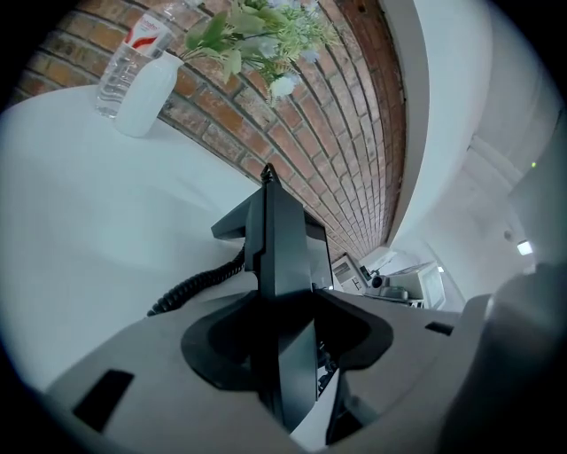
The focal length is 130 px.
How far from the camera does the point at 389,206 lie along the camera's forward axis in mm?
1027

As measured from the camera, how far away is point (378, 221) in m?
1.202

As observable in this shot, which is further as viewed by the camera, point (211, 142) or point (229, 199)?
point (211, 142)

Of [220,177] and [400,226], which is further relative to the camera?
[400,226]

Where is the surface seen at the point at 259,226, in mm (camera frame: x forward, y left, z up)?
(105, 20, -1)

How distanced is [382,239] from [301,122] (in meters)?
2.356

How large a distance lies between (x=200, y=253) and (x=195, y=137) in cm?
30.2

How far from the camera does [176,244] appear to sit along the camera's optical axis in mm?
116

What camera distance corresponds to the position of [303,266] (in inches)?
4.26

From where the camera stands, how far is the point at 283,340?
0.257 ft

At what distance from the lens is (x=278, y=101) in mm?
267

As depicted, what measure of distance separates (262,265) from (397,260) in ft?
11.541

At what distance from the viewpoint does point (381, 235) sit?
5.604 ft

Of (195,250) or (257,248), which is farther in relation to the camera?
(195,250)

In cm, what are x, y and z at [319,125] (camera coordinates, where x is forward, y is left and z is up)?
(35.0, -10.8, 30.9)

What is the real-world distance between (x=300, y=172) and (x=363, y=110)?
0.328 metres

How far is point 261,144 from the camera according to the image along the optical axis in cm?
34.2
